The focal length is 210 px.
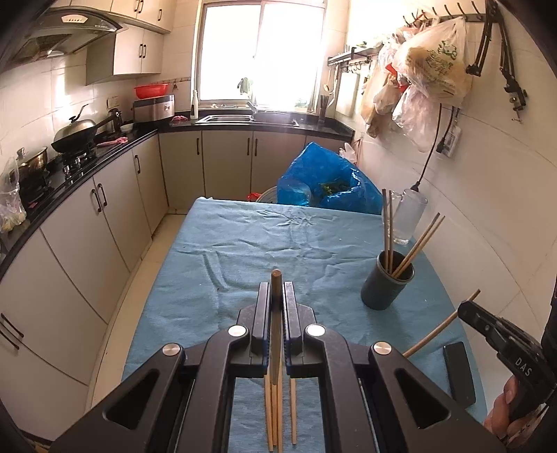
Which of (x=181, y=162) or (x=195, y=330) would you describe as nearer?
(x=195, y=330)

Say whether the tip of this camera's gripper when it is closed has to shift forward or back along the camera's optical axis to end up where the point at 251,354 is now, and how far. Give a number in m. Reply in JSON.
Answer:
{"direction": "back", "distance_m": 0.058}

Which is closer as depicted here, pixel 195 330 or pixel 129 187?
pixel 195 330

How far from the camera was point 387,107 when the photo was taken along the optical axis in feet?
2.574

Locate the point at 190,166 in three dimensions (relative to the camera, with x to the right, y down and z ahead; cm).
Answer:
(-66.6, -51.5, 150.4)

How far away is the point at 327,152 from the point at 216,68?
1.621m

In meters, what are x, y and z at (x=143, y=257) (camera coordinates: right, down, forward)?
(-0.960, 0.175, 1.327)

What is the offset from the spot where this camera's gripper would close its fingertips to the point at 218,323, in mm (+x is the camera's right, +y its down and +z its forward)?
(-101, 122, 207)

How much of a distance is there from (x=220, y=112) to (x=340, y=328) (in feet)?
6.440

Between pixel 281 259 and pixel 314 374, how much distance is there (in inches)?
16.21

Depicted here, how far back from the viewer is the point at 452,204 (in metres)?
0.530

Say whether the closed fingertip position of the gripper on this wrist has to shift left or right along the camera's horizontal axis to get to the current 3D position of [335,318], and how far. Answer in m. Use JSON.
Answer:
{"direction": "right", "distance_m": 0.111}

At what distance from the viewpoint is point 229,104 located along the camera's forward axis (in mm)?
1777

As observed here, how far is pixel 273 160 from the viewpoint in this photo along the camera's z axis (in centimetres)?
150.4

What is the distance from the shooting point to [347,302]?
401 millimetres

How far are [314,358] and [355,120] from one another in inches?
63.36

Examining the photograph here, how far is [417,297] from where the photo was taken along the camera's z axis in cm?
41.7

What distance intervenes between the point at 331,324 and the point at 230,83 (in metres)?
2.126

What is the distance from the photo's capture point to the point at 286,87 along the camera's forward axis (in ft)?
5.543

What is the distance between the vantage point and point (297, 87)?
1.681m

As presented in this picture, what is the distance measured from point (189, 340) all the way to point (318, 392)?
22.2cm

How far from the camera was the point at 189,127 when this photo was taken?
1313mm

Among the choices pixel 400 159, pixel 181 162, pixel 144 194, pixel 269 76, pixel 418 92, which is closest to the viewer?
pixel 418 92

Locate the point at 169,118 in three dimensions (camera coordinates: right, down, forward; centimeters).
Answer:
(-84.2, -89.9, 136.1)

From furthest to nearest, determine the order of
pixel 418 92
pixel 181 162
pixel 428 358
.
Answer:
pixel 181 162
pixel 418 92
pixel 428 358

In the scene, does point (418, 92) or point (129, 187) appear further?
point (129, 187)

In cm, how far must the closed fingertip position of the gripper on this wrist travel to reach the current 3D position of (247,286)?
29.3
